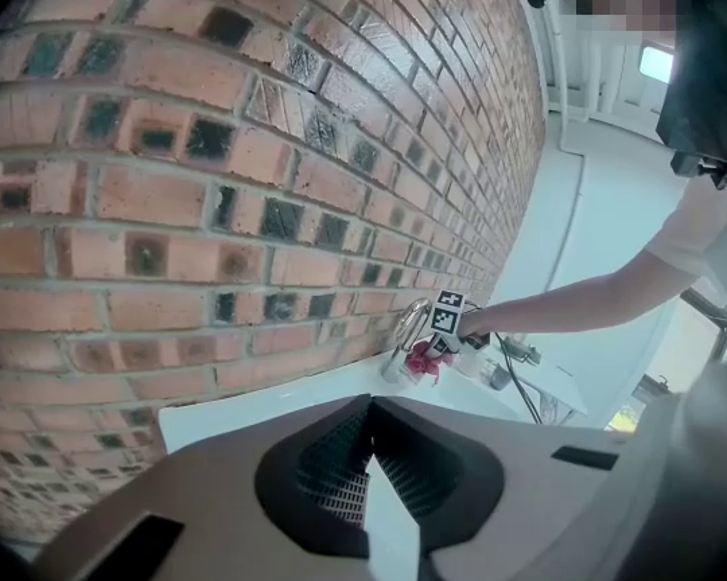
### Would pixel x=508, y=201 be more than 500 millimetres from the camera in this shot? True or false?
true

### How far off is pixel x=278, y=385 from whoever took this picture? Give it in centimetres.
35.1 centimetres

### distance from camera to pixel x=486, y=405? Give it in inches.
22.9 inches

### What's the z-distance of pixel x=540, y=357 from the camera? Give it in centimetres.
105.5 centimetres

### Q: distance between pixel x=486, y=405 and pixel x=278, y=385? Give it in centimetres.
67.1 centimetres

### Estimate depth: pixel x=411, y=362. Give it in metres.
0.508 metres

